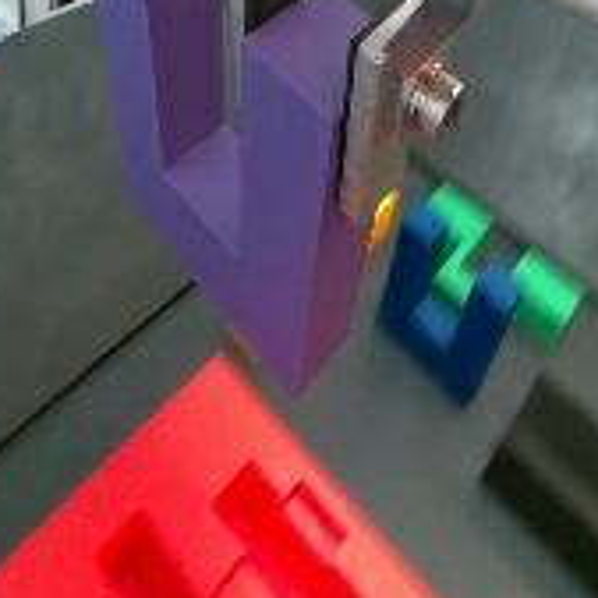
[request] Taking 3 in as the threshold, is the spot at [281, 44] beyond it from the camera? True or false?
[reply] true
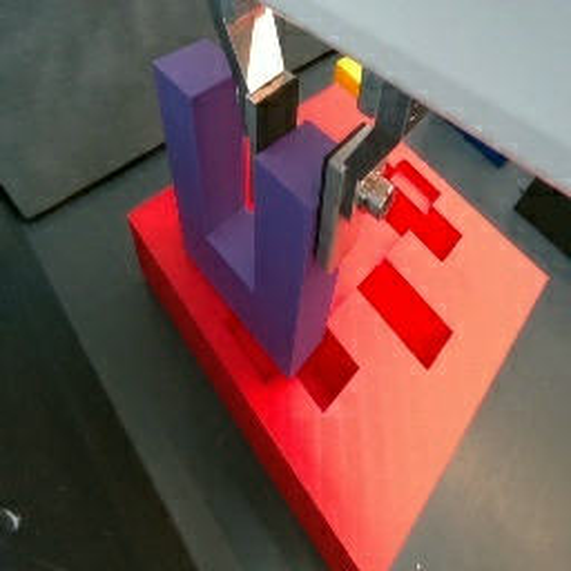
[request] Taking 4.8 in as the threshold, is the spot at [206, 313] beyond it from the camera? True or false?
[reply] true
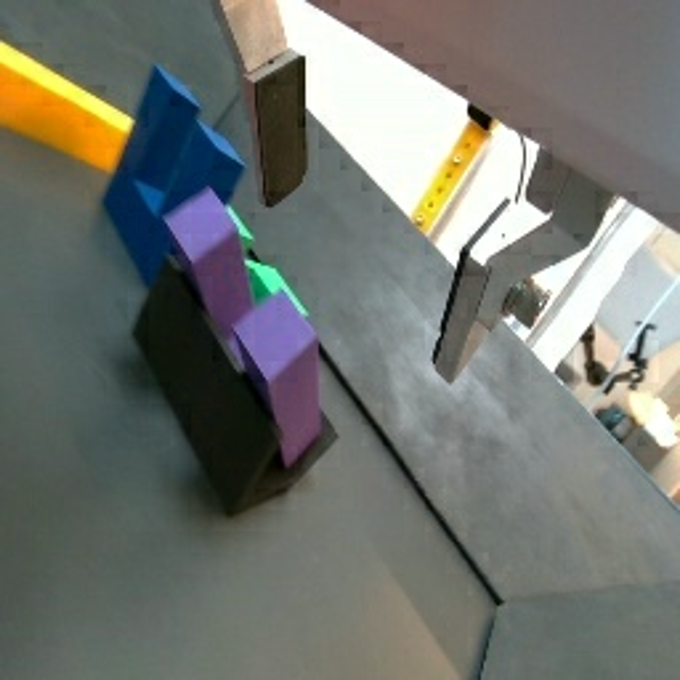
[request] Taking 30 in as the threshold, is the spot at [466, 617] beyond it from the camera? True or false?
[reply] false
